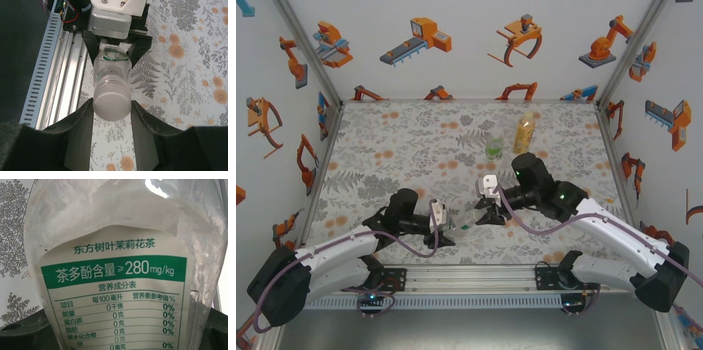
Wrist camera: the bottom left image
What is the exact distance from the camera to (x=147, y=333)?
69 millimetres

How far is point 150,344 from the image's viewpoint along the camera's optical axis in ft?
0.231

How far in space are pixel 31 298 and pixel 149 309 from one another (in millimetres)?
182

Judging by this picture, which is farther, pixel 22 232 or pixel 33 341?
pixel 22 232

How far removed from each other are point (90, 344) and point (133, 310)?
0.018m

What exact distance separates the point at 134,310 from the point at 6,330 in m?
0.043

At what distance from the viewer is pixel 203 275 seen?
0.211 metres

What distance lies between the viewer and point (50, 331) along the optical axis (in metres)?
0.075

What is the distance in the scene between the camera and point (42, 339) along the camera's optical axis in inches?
2.80

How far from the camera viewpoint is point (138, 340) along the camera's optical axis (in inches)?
2.75

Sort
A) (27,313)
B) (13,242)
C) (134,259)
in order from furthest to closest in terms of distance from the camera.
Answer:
(13,242)
(27,313)
(134,259)

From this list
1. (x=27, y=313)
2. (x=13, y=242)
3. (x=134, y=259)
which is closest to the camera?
(x=134, y=259)

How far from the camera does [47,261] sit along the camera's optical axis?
63 millimetres

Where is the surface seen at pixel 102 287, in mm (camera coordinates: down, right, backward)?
(7, -3, -65)

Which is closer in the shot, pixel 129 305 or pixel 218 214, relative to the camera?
pixel 129 305

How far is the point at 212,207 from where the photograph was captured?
22.1cm

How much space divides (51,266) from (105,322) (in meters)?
0.024

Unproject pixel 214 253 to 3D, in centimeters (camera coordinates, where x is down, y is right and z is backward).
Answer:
(-1.1, 10.1, -21.1)

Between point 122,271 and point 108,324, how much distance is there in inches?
0.69

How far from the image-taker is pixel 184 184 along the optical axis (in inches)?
9.25

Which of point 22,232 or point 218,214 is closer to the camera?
point 218,214

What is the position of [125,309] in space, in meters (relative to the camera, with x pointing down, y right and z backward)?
(0.014, 0.004, -0.067)

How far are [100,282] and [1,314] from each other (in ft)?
0.630
